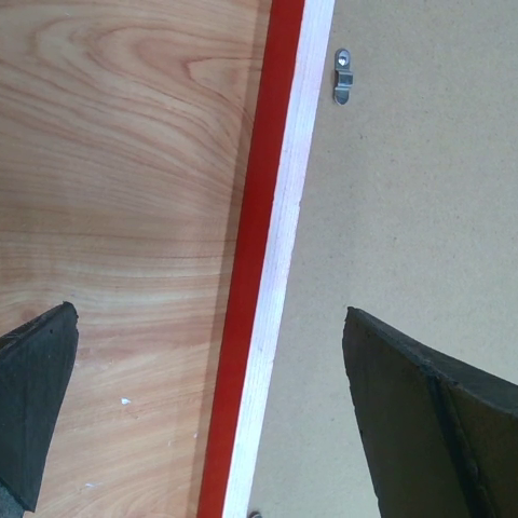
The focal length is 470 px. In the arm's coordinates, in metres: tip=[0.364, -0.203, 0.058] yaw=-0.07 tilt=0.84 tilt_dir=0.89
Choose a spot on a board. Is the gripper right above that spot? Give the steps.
Board: pixel (480, 194)
Going straight down, the gripper lands at: (142, 281)
Error right in the picture ≈ 0.206 m
Error up in the picture ≈ 0.031 m
Picture right, in the arm's axes = (cos(yaw), sin(yaw)) = (cos(-0.07), sin(-0.07)) = (0.998, -0.070)
Picture up, in the arm's axes = (-sin(yaw), cos(yaw)) = (0.070, 0.998)
Move = error right × picture right + error up × picture up = 0.206 × (0.998, -0.070) + 0.031 × (0.070, 0.998) = (0.208, 0.017) m
Goal = tip + move = (0.364, -0.203) + (0.208, 0.017) = (0.572, -0.186) m
Length of the move = √(0.208² + 0.017²) = 0.209 m
Lined up (within 0.02 m)? 0.209 ≥ 0.02, so no
